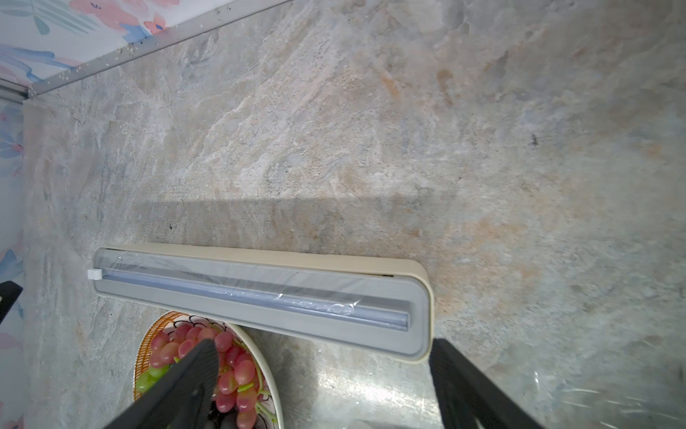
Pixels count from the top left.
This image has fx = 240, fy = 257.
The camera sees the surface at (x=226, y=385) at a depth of 23.3 centimeters.
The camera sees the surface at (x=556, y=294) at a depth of 17.5 centimeters.
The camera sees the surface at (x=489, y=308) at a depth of 18.9 centimeters.
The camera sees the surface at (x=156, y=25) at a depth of 33.7 centimeters.
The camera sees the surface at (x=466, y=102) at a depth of 19.8 centimeters.
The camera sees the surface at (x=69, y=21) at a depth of 33.2 centimeters.
